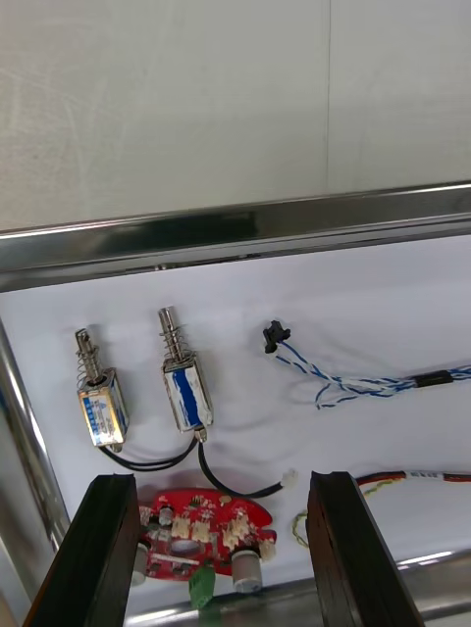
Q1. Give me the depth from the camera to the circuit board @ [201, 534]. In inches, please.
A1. 7.8

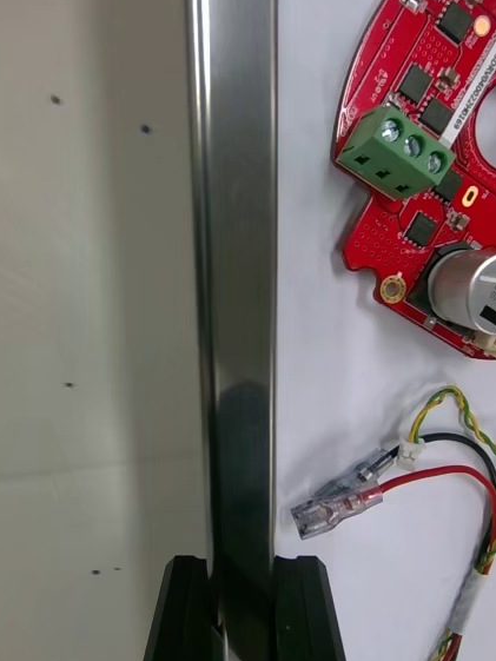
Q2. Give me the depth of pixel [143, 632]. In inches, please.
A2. 5.7

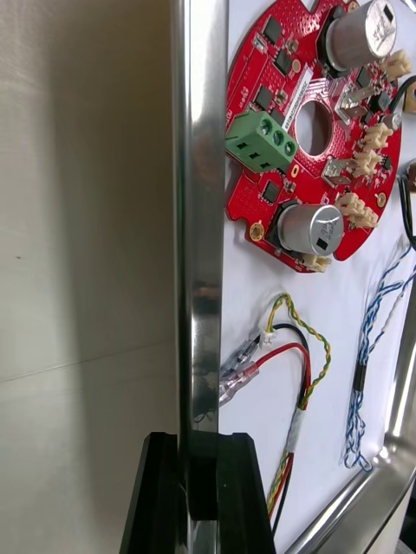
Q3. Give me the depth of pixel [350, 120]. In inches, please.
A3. 6.5

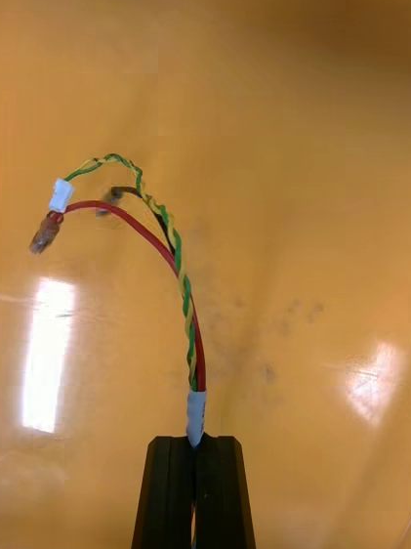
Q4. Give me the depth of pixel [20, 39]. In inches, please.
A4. 5.3

